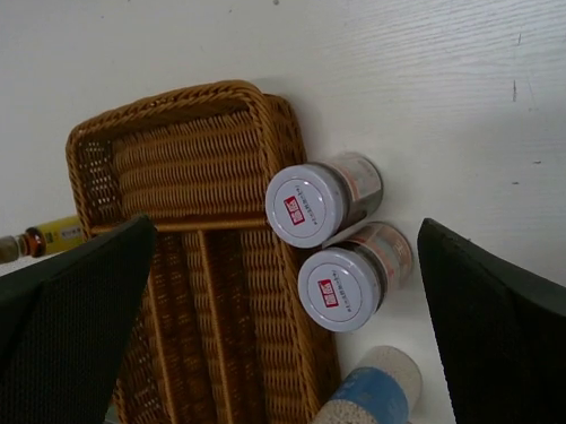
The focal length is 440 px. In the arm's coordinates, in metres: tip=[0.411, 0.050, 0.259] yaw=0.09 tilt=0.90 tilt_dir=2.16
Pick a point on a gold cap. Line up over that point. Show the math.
Gold cap: at (1, 250)
Spot straight below the gripper: (450, 163)
Offset right in the image ~ -0.421 m
Offset up in the image ~ -0.107 m
Image right, in the arm's axes = (cos(yaw), sin(yaw)) = (cos(0.09), sin(0.09)) = (0.996, 0.090)
Image up, in the arm's axes = (-sin(yaw), cos(yaw)) = (-0.090, 0.996)
Move = offset right * image right + offset up * image up = -0.421 * (0.996, 0.090) + (-0.107) * (-0.090, 0.996) = (-0.410, -0.144) m
Goal = tip + move = (0.411, 0.050) + (-0.410, -0.144) = (0.001, -0.094) m
Distance to move = sqrt((-0.410)**2 + (-0.144)**2) = 0.435 m
Lined up already (within 0.02 m)? 0.435 >= 0.02, so no
